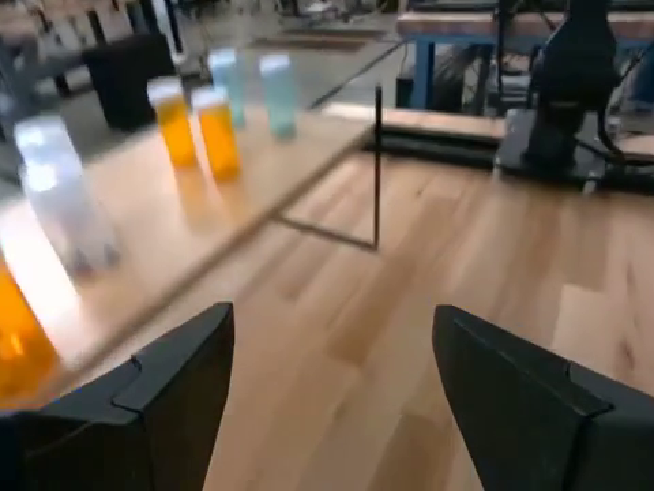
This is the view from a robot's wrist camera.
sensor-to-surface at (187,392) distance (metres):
0.069
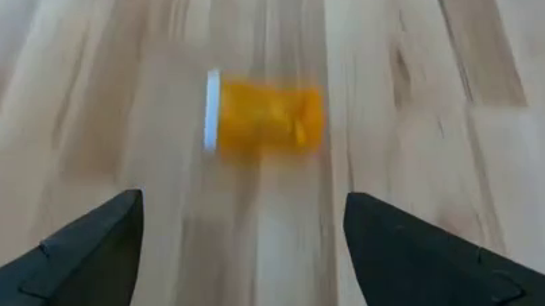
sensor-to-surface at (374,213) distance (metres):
0.097
